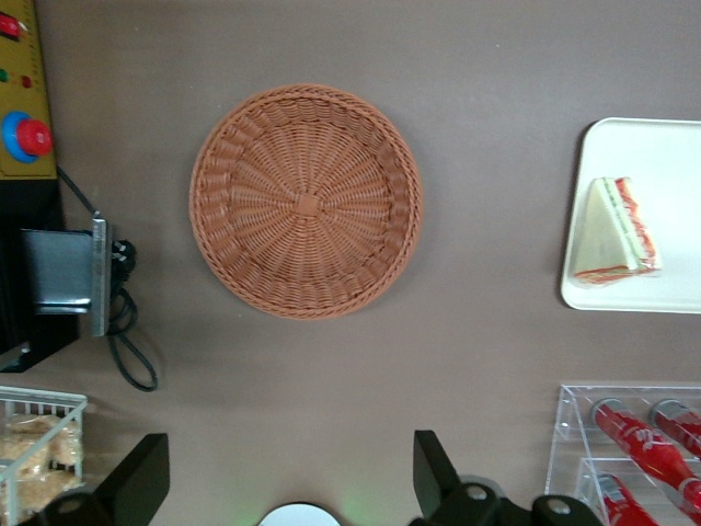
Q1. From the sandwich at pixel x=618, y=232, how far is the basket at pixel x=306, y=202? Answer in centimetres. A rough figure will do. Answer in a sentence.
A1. The sandwich at pixel x=618, y=232 and the basket at pixel x=306, y=202 sit about 40 centimeters from each other.

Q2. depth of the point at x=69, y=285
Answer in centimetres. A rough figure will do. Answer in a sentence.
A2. Measured from the camera, the point at x=69, y=285 is 54 centimeters away.

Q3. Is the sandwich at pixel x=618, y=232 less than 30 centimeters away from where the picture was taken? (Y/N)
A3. N

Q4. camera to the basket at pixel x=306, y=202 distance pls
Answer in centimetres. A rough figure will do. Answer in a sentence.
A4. The photo places the basket at pixel x=306, y=202 at a depth of 57 centimeters.

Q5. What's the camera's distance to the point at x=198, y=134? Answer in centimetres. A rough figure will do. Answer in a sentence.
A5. From where the picture was taken, the point at x=198, y=134 is about 57 centimeters away.

